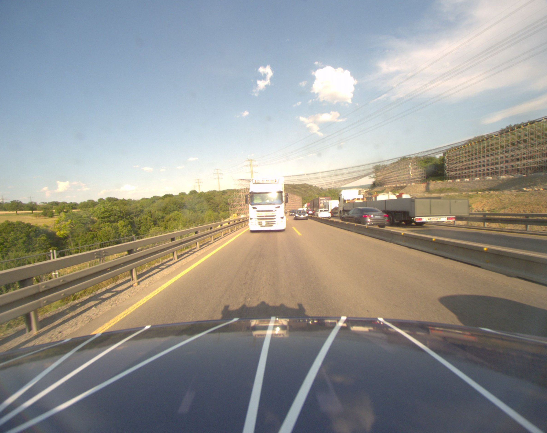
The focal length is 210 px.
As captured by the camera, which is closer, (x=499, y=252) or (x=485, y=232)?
(x=499, y=252)

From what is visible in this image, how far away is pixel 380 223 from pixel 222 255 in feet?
32.0

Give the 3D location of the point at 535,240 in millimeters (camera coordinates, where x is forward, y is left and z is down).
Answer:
(8551, -10721, 977)

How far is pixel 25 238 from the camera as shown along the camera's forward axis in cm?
6969

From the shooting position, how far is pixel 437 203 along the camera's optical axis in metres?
12.4

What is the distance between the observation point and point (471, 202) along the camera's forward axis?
72070mm

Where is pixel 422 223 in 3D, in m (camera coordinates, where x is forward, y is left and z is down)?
(15.17, -10.84, 0.52)

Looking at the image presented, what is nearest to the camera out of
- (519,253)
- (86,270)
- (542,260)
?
(86,270)

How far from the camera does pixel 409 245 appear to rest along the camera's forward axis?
24.3 feet

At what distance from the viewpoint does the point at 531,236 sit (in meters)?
9.36

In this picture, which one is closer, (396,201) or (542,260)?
(542,260)

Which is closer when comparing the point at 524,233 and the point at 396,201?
the point at 524,233

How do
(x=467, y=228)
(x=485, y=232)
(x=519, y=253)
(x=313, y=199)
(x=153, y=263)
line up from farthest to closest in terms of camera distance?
(x=313, y=199), (x=467, y=228), (x=485, y=232), (x=519, y=253), (x=153, y=263)

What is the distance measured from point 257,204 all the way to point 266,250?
6.33 m

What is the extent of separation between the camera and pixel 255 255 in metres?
7.61

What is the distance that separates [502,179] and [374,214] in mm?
105207

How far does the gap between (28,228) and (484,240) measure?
114 meters

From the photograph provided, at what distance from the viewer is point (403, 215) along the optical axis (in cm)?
1414

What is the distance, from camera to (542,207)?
51489 mm

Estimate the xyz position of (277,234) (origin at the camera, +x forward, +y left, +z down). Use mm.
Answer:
(13483, -241, 1146)

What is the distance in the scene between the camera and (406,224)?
1678 centimetres

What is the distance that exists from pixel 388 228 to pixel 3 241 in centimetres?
10793

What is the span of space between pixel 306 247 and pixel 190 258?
4.53 meters
